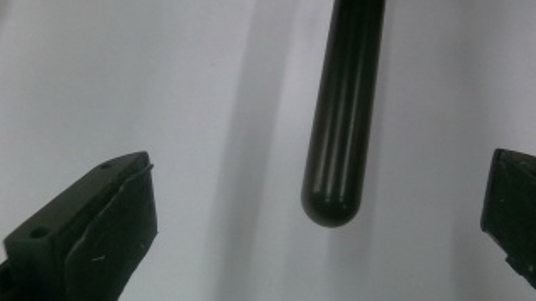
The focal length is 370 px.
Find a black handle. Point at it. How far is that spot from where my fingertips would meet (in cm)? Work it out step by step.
Where the fingertips would meet: at (314, 166), depth ≈ 11.4 cm
Black handle: at (333, 183), depth ≈ 9.9 cm
Forward = object depth - fingertip depth = 9.9 - 11.4 = -1.5 cm
Right of the fingertips ≈ 0.4 cm
Down from the fingertips ≈ 0.4 cm
Distance = √(forward² + right² + down²) = √((-1.5)² + 0.4² + 0.4²) = 1.6 cm
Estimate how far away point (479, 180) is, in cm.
15.8
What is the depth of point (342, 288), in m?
0.147
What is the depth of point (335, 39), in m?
0.112
